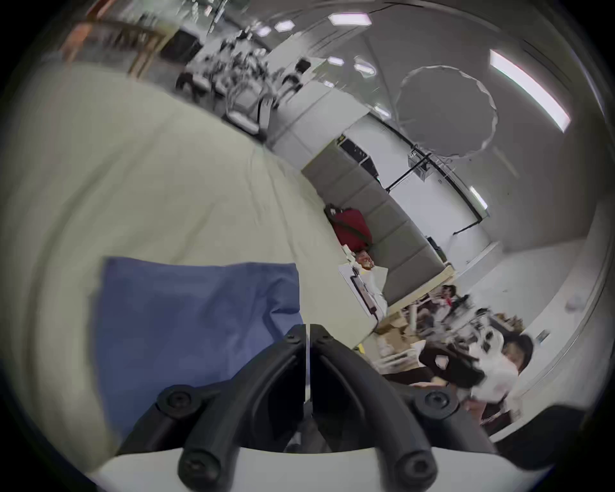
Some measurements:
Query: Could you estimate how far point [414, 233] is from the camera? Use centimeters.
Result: Estimated at 83.0 cm.
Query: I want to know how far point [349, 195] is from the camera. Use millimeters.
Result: Depth: 1048 mm.
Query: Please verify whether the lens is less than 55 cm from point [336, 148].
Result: No
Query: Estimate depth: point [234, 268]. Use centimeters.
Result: The depth is 26.2 cm.
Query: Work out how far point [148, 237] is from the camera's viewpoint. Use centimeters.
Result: Roughly 17.2 cm from the viewpoint.
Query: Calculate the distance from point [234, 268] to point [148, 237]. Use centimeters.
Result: Around 13.5 cm, point to point.
